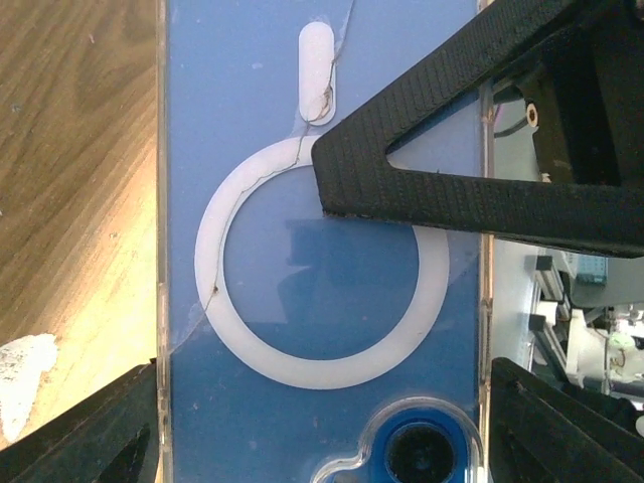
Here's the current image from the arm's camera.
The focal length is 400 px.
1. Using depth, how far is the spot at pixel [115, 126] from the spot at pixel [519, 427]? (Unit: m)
0.162 m.
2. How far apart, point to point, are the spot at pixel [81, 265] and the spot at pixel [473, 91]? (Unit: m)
0.141 m.
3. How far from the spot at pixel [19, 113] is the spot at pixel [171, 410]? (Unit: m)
0.116 m.
